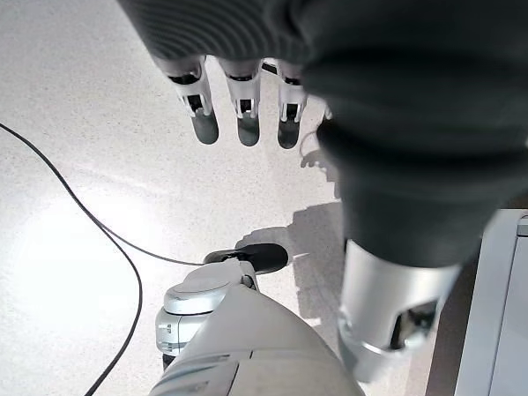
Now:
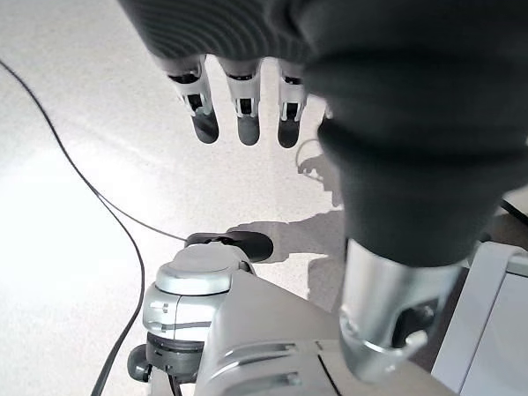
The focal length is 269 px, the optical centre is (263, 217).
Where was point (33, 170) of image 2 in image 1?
[52, 222]
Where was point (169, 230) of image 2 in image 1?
[185, 255]
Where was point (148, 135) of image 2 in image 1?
[151, 169]
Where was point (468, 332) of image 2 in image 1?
[492, 300]
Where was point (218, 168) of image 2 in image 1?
[221, 187]
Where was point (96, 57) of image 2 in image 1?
[91, 106]
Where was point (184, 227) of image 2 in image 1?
[200, 249]
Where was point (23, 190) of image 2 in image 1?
[45, 242]
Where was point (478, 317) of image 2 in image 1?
[499, 284]
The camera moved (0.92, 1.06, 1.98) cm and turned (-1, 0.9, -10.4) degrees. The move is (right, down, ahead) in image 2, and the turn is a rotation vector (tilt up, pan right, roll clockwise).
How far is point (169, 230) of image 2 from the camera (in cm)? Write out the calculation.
Match in image 1: (185, 255)
Lens distortion: small
Without the rotation = (185, 255) rotated by (1, -0.9, 10.4) degrees = (175, 235)
Shift in x = 175 - 169 = 6 px, too small to triangulate
Estimated depth: about 54.0 cm
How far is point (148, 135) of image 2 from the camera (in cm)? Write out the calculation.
Match in image 1: (151, 169)
Lens distortion: small
Without the rotation = (151, 169) rotated by (1, -0.9, 10.4) degrees = (157, 144)
Shift in x = 157 - 148 = 9 px, too small to triangulate
Estimated depth: about 53.0 cm
